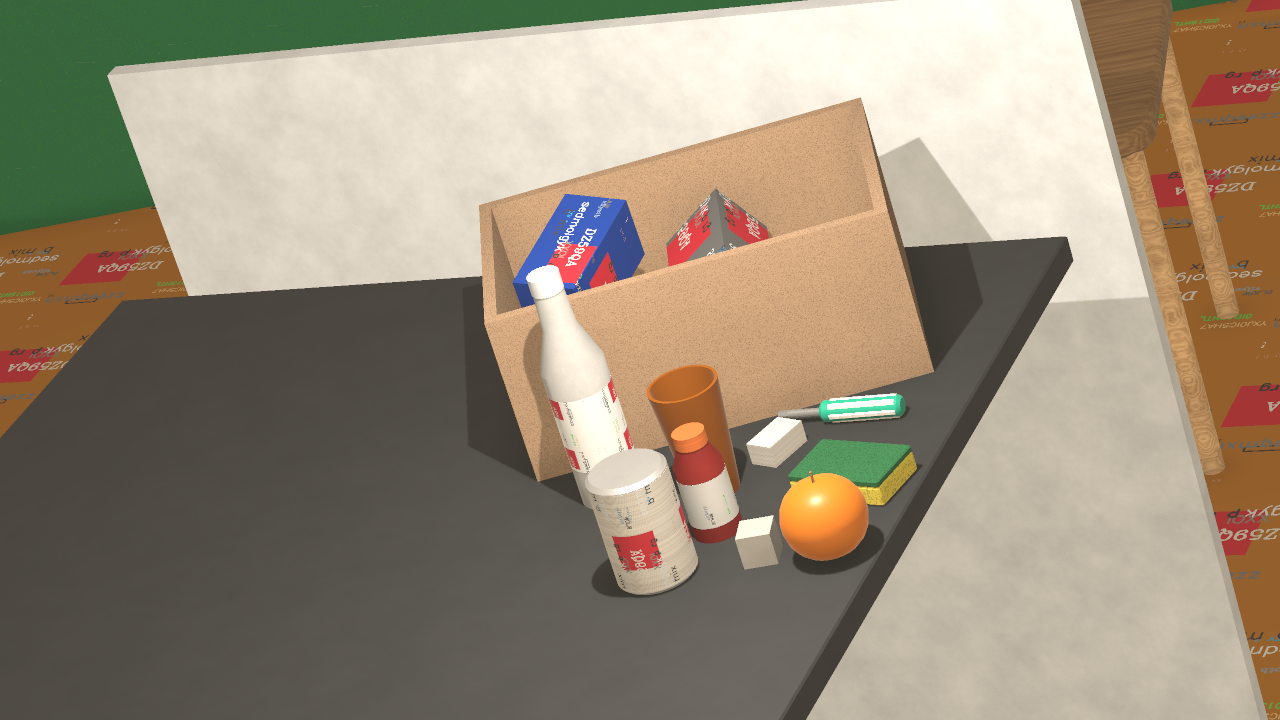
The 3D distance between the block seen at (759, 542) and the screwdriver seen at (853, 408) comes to 0.2 m.
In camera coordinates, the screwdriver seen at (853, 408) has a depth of 4.2 m.
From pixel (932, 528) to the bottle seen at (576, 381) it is 0.8 m.
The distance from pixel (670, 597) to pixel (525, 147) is 0.9 m.
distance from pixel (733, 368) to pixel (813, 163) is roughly 0.3 m
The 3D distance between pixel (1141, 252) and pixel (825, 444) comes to 0.6 m.
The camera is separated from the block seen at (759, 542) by 4.0 m.
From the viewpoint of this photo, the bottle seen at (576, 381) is 4.1 m away.
